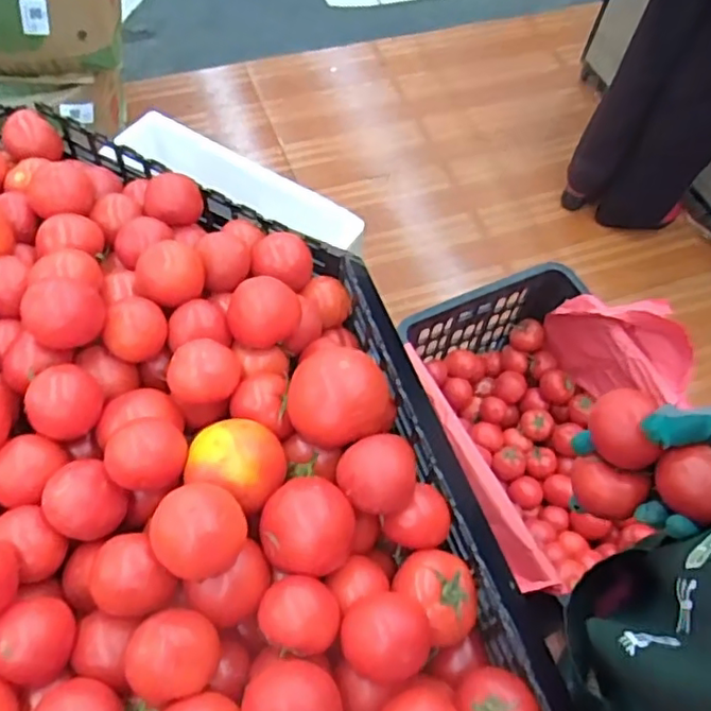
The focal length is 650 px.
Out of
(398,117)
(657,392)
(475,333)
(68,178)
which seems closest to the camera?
(68,178)

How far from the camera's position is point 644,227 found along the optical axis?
1.897 m

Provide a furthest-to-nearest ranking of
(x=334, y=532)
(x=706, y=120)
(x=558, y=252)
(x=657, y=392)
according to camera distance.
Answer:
1. (x=558, y=252)
2. (x=706, y=120)
3. (x=657, y=392)
4. (x=334, y=532)

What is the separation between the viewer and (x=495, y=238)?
1.836 metres

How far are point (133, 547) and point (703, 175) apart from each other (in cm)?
175.8

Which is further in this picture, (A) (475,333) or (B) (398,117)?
(B) (398,117)

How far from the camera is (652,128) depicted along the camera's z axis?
159.1cm

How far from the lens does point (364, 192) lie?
74.62 inches

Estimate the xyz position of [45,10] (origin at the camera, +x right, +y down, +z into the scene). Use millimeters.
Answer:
(-647, -720, 1350)

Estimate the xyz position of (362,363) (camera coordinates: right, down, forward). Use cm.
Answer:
(0.5, 0.6, 51.2)

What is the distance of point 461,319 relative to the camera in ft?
3.541

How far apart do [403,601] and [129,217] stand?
429 mm

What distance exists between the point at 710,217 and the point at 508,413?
44.85 inches

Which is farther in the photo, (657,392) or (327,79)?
(327,79)

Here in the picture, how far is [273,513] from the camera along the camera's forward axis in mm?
449

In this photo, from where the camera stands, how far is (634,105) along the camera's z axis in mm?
1607

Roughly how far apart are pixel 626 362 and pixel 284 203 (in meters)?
0.786

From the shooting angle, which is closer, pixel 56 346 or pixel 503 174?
pixel 56 346

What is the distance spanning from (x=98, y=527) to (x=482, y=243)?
5.037 ft

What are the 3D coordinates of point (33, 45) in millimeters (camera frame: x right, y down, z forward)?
(-700, -675, 1408)

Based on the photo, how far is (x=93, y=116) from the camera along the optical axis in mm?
1581

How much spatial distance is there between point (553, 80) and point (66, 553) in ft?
7.536

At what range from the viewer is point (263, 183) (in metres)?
1.412
